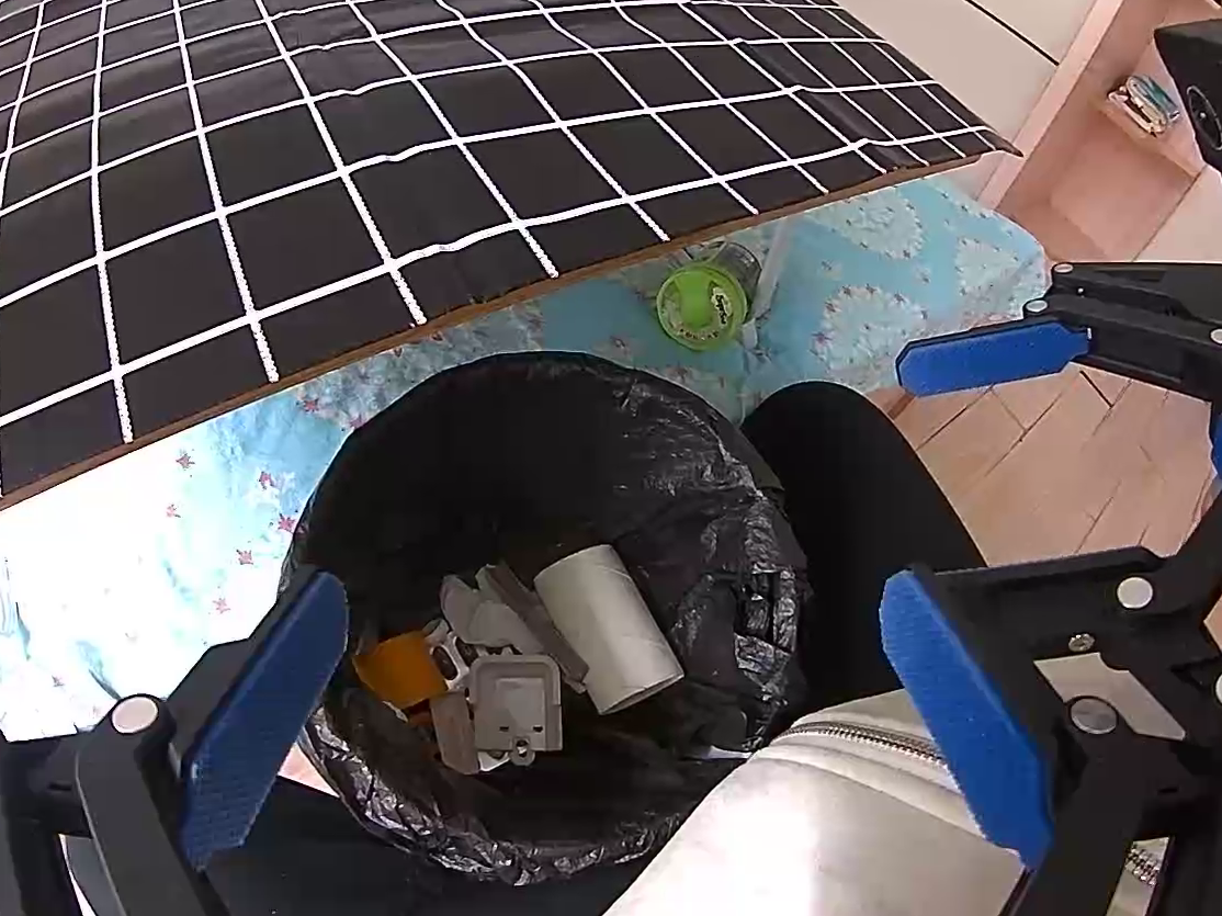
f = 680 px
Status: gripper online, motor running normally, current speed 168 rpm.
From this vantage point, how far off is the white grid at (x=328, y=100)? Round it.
approx. 25 centimetres
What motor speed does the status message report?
168 rpm
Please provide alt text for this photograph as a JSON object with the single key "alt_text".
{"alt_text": "Blue-padded grippers around a bin with a black liner holding a cardboard tube and other discarded items, beside a table with a black-and-white grid cover."}
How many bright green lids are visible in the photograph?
One
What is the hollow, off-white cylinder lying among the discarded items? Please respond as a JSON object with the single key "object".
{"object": "cardboard tube"}
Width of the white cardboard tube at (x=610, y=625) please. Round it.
approx. 5 centimetres
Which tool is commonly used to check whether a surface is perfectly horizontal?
A spirit level
